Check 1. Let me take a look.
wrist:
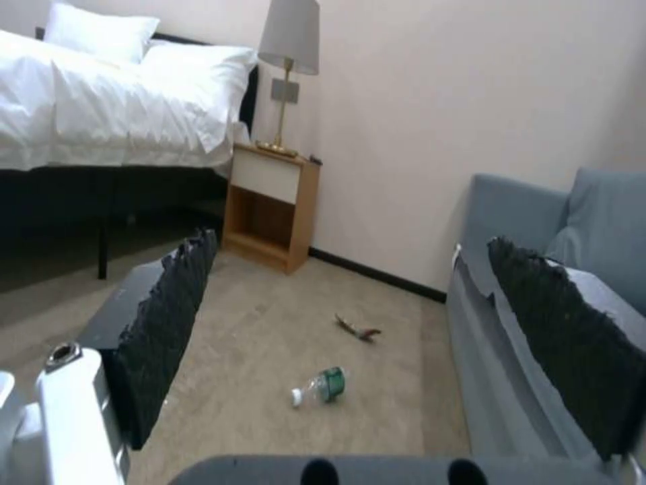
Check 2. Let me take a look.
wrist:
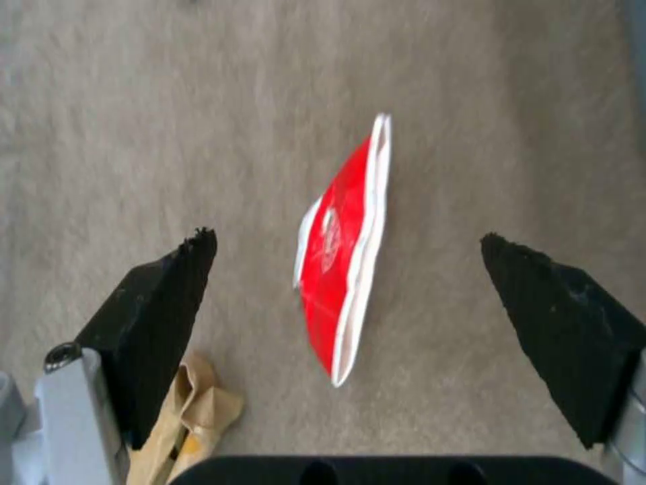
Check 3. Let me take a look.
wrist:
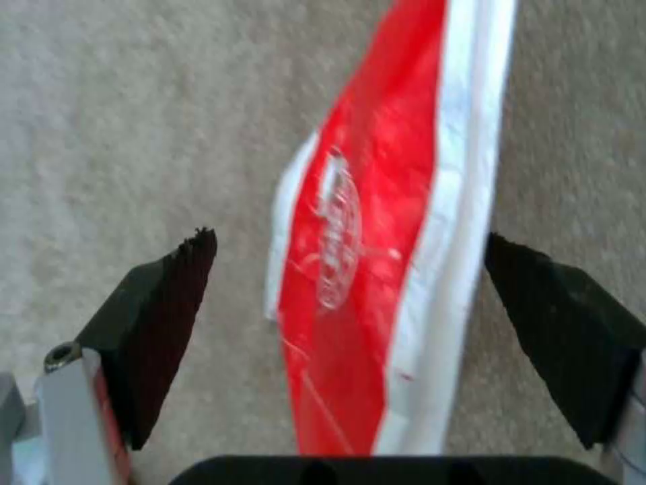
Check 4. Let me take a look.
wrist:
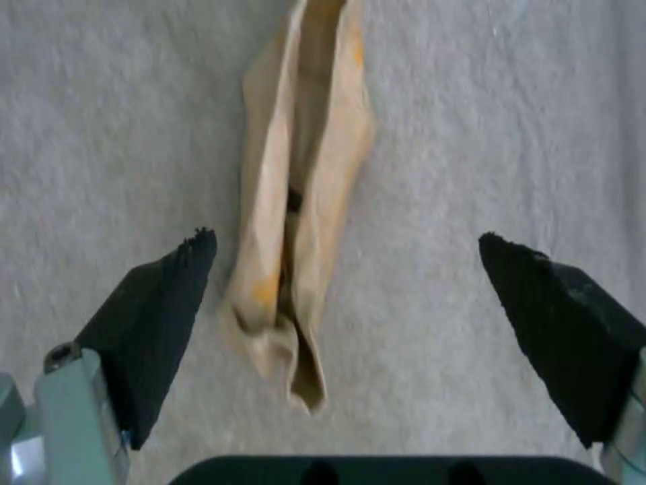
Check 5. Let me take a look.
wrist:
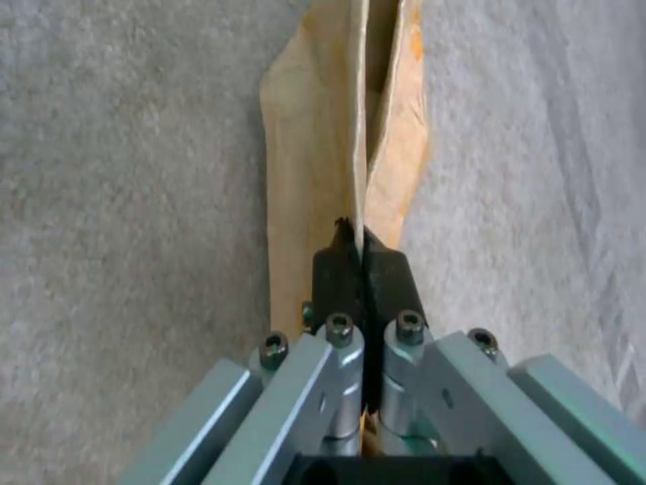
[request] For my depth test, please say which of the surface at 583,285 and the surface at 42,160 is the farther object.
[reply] the surface at 583,285
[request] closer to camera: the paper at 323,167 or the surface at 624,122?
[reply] the paper at 323,167
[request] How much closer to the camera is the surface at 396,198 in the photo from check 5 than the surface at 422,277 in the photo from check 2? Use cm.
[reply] 17.2 centimetres
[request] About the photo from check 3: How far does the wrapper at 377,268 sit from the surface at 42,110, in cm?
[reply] 23.4 centimetres
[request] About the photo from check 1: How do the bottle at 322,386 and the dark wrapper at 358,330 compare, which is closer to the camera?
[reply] the bottle
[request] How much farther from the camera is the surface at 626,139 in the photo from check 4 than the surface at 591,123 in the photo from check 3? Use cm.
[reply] 26.7 centimetres
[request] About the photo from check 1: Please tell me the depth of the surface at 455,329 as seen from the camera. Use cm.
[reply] 124.3 centimetres
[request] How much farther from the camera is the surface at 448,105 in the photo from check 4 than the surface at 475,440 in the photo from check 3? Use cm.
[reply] 12.9 centimetres
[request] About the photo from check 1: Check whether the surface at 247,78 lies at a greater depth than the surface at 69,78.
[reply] yes
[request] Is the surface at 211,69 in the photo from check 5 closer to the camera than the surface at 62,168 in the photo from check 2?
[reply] yes
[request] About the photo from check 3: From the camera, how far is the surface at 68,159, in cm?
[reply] 20.5 centimetres
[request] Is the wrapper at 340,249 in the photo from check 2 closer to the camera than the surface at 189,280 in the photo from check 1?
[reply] no
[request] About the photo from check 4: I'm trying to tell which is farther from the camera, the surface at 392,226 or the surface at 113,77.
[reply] the surface at 392,226
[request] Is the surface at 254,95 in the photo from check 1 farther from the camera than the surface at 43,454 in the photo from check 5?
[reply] yes
